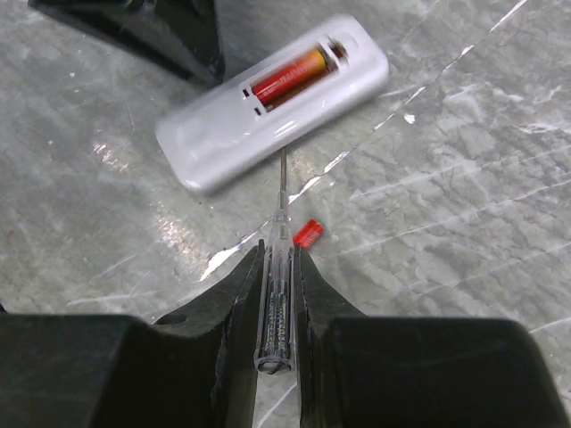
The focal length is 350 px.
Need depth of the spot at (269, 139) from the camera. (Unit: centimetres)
19.3 centimetres.
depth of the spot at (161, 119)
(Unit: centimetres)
21.2 centimetres.
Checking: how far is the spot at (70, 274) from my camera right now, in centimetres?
20.4 centimetres.
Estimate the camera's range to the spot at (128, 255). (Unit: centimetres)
20.5 centimetres.
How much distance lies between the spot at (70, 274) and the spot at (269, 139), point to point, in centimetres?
14.1 centimetres.
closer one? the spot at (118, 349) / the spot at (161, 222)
The spot at (118, 349).
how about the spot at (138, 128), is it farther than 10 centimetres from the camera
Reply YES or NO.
YES.
